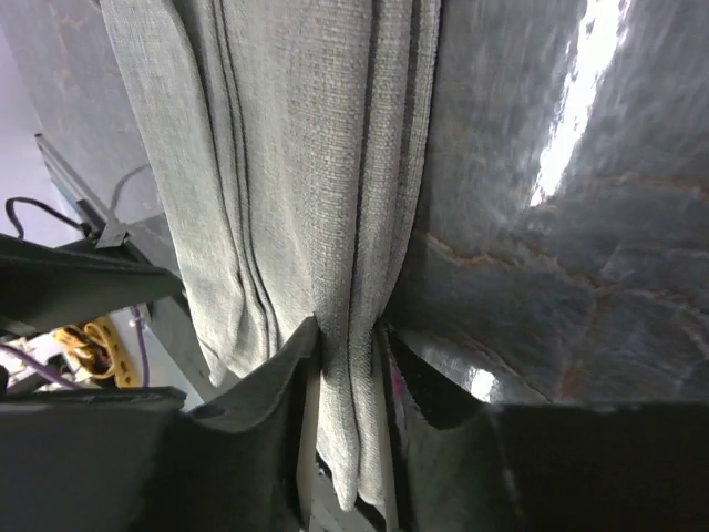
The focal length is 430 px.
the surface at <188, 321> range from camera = 36.4 centimetres
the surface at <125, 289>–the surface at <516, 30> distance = 16.4 centimetres
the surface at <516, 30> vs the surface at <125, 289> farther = the surface at <125, 289>
